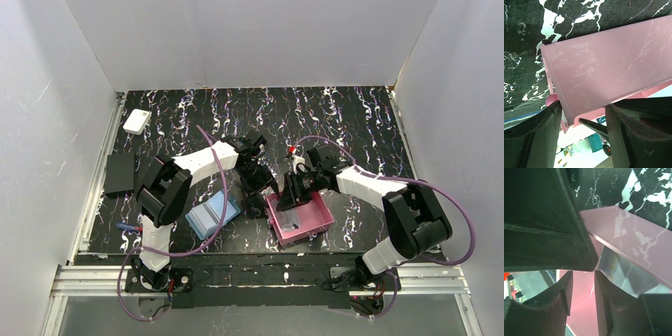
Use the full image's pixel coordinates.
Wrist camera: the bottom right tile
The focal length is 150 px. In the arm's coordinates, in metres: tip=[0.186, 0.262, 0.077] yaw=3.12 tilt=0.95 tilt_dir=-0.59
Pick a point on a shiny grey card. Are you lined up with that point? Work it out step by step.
Shiny grey card: pixel (622, 271)
Spot straight below the gripper: (618, 253)
Error right in the picture ≈ 0.008 m
Error up in the picture ≈ -0.022 m
Picture right, in the arm's axes = (cos(yaw), sin(yaw)) = (cos(3.12), sin(3.12)) = (-1.000, 0.022)
Picture up, in the arm's axes = (-sin(yaw), cos(yaw)) = (-0.022, -1.000)
Move = error right × picture right + error up × picture up = 0.008 × (-1.000, 0.022) + (-0.022) × (-0.022, -1.000) = (-0.008, 0.022) m
Target = tip + move = (0.186, 0.262) + (-0.008, 0.022) = (0.178, 0.284) m
Length of the move = √((-0.008)² + 0.022²) = 0.023 m
Lined up (within 0.02 m)? 0.023 ≥ 0.02, so no
